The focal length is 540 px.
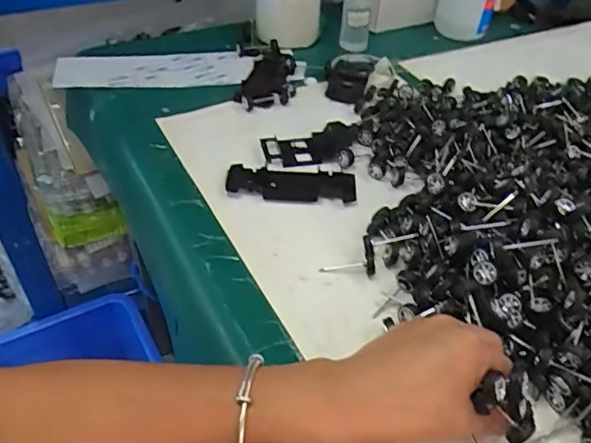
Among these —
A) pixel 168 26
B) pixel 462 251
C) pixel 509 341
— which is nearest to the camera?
pixel 509 341

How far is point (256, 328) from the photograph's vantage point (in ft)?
1.36

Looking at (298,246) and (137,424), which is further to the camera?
(298,246)

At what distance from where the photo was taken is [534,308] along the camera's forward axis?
390 millimetres

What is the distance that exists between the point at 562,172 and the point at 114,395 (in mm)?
447

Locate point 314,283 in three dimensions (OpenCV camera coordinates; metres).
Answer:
(0.016, 0.052, 0.454)

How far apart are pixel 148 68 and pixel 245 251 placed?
34.6 cm

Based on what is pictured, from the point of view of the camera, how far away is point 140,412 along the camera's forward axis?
0.993 ft

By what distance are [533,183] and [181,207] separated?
1.032 feet

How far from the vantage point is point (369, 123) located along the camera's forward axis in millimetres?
605

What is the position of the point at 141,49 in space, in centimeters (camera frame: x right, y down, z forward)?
(-20.4, -22.8, 72.7)

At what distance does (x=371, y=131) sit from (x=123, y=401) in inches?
15.37

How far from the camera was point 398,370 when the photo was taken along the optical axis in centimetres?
30.8

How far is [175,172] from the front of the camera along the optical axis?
554 millimetres

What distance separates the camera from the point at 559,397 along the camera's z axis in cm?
37.0

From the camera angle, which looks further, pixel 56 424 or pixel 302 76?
pixel 302 76

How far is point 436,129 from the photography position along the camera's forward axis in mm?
573

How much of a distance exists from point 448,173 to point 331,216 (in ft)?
0.40

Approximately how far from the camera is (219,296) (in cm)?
44.4

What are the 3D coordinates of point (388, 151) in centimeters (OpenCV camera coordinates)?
(9.7, -7.4, 56.4)

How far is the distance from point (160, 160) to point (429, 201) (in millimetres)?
277

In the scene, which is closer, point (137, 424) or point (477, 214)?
point (137, 424)

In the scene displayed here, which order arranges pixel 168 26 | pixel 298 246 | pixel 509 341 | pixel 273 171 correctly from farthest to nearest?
pixel 168 26, pixel 273 171, pixel 298 246, pixel 509 341
